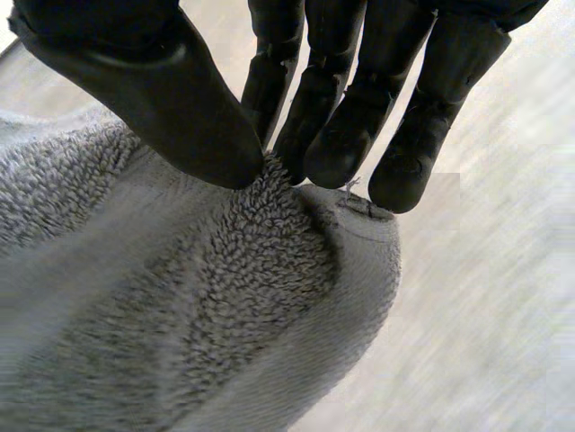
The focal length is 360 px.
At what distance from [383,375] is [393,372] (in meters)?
0.01

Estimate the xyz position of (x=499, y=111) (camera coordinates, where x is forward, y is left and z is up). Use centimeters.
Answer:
(55.1, -33.7, 16.0)

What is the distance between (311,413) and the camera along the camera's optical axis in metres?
0.48

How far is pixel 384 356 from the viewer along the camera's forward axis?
0.49 m

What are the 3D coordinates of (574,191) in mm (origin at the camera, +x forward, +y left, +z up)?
(510, -423, 32)

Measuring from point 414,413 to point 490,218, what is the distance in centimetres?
29.4

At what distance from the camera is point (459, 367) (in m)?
0.47

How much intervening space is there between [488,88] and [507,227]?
225 millimetres

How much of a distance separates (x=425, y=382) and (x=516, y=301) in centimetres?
16.8

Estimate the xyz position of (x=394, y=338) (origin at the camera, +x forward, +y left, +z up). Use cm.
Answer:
(49.4, -15.5, -17.6)

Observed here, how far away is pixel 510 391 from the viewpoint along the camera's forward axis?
458mm

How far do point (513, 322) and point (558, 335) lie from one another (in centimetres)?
5.4

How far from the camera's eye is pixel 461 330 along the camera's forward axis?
0.48m

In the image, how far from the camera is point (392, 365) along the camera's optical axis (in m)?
0.49

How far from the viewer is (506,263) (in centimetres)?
50.0

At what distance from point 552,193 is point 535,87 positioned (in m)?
0.17

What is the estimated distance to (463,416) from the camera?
0.46 m

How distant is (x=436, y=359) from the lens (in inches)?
18.89
